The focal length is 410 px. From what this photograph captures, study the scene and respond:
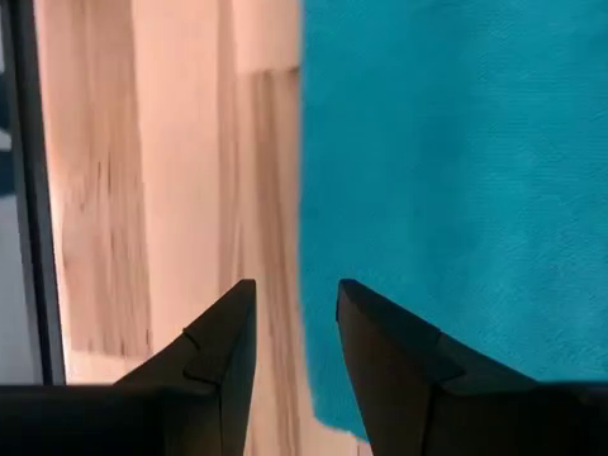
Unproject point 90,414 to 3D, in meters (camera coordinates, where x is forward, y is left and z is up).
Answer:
(0.032, 0.018, -0.016)

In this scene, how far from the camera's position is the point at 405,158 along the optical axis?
14.6cm

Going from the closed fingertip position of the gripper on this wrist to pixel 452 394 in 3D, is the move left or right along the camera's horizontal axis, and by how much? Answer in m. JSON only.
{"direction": "right", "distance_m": 0.021}

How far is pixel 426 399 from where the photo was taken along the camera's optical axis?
0.208 feet

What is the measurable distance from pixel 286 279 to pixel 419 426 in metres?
0.098

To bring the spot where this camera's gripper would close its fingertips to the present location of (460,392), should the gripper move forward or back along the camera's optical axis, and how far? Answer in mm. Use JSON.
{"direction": "back", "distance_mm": 52}

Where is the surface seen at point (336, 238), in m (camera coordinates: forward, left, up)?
(0.154, -0.012, -0.004)

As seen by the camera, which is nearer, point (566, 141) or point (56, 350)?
point (566, 141)

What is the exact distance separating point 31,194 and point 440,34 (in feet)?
0.613

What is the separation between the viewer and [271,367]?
166 millimetres

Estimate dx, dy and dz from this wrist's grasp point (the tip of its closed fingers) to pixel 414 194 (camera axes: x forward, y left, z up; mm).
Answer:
(37, -39, 30)

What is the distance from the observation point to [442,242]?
14.6 centimetres

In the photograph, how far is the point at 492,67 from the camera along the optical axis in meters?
0.137

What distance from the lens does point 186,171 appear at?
0.164 meters

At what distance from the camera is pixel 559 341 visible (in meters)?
0.142

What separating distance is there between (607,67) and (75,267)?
0.214 m

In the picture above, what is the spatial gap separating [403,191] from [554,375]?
0.078 metres

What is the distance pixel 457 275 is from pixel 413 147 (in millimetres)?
46

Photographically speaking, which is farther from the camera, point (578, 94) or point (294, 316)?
point (294, 316)

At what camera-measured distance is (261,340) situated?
0.165 m

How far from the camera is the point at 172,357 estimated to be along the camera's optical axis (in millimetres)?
62

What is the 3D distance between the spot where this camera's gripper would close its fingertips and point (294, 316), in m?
0.054

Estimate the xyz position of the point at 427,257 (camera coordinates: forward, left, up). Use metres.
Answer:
(0.148, -0.043, -0.010)

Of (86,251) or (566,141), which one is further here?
(86,251)

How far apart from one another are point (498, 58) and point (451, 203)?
48 mm
